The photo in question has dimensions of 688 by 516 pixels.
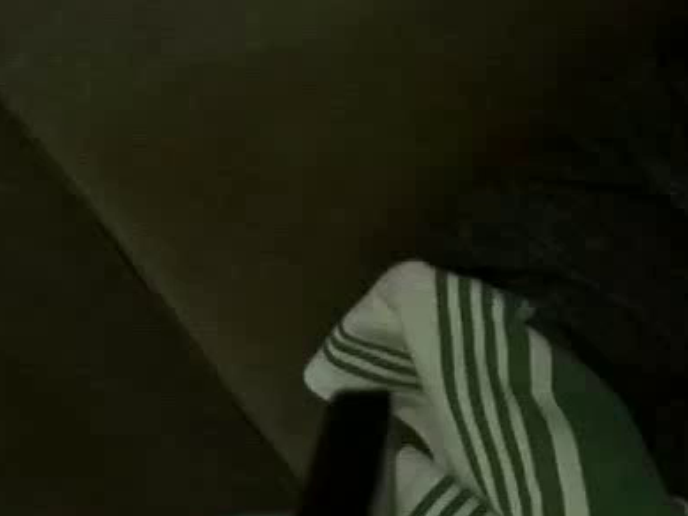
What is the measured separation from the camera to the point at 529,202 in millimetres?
689

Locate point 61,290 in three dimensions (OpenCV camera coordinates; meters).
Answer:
(-0.164, 0.020, 0.794)

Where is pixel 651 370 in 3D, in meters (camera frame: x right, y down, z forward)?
(0.168, 0.061, 0.691)

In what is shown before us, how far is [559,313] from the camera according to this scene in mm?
688

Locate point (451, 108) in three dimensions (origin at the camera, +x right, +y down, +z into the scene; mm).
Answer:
(62, -84, 727)

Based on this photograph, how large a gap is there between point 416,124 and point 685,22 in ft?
0.524

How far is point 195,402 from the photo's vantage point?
821mm

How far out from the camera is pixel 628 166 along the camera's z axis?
665mm

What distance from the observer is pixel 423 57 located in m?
0.718

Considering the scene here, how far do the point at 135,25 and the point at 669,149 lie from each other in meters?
0.300

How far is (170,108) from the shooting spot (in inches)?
29.48

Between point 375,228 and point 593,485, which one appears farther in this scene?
point 375,228

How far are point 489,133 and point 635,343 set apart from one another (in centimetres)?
14.6

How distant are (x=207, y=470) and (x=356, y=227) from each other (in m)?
0.195

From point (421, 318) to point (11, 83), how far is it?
26.4 cm

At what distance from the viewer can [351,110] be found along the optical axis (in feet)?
2.413

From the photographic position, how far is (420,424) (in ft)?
2.362

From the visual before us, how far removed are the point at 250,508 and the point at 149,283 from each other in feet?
0.545

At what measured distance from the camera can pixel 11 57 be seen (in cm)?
74.8
